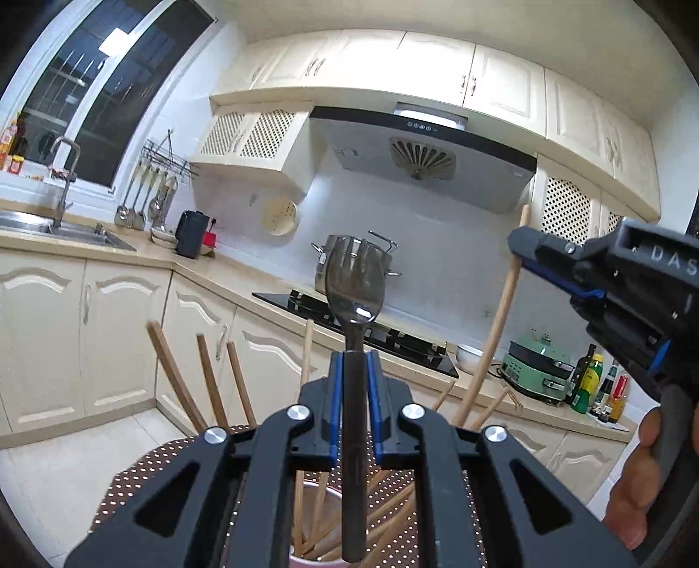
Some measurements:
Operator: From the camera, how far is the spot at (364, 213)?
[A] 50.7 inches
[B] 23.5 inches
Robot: [A]
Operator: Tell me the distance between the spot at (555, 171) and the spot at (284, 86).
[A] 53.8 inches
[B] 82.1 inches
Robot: [A]
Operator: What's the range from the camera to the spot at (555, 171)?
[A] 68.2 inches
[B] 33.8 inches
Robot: [B]
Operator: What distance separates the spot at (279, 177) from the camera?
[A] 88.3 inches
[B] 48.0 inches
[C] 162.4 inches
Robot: [B]
